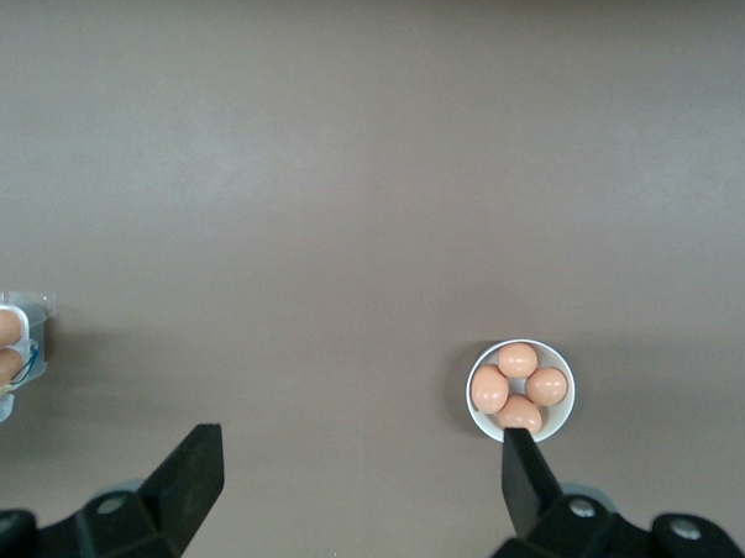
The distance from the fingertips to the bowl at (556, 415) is 16.6 in.
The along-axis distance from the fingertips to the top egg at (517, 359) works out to 13.6 in.
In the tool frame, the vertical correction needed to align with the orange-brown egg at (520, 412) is 5.6 in down.
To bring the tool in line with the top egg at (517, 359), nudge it right.
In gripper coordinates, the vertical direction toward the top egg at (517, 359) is down.
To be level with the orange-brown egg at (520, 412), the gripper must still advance 13.2 in.
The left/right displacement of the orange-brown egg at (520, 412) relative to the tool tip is 5.7 in right.
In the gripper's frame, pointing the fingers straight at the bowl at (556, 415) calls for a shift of 7.4 in right and 5.9 in down.
